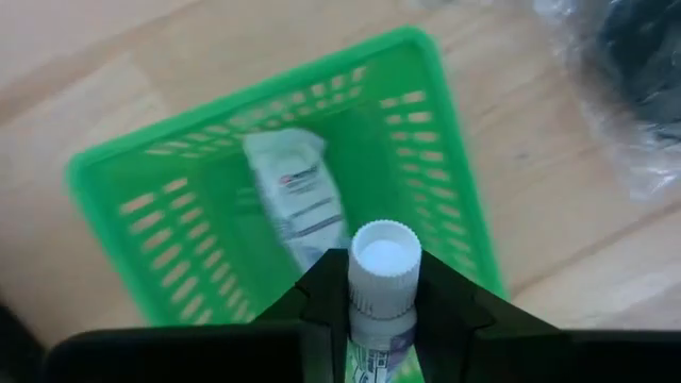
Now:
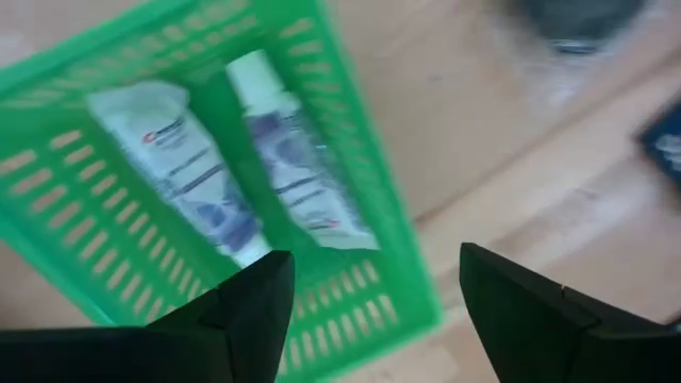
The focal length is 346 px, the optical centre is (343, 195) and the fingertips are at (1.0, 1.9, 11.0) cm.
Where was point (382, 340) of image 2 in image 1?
out of view
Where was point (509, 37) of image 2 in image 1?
[604, 118]
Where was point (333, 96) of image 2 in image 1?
[433, 163]
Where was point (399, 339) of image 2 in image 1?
out of view
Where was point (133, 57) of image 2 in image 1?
[275, 110]
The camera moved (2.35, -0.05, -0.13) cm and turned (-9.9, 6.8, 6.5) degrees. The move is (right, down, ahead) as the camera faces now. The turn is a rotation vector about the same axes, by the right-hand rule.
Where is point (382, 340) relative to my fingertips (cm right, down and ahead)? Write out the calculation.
Same point in image 1: out of view, so can't triangulate
Depth by eye ≈ 15.6 cm
Right of the camera = (x - centre x) × depth / focal length = (382 - 343) × 15.6 / 346 = 1.8 cm
Down from the camera = (y - centre y) × depth / focal length = (340 - 195) × 15.6 / 346 = 6.5 cm
From the fingertips = (right, down, depth) - fingertips = (1.8, 6.5, 15.6) - (1.0, 1.9, 11.0) = (0.8, 4.6, 4.6) cm
Between the fingers? no
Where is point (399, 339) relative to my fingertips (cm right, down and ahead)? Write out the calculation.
Same point in image 1: out of view, so can't triangulate
Depth by eye ≈ 15.3 cm
Right of the camera = (x - centre x) × depth / focal length = (399 - 343) × 15.3 / 346 = 2.5 cm
Down from the camera = (y - centre y) × depth / focal length = (339 - 195) × 15.3 / 346 = 6.4 cm
From the fingertips = (right, down, depth) - fingertips = (2.5, 6.4, 15.3) - (1.0, 1.9, 11.0) = (1.5, 4.5, 4.3) cm
Between the fingers? no
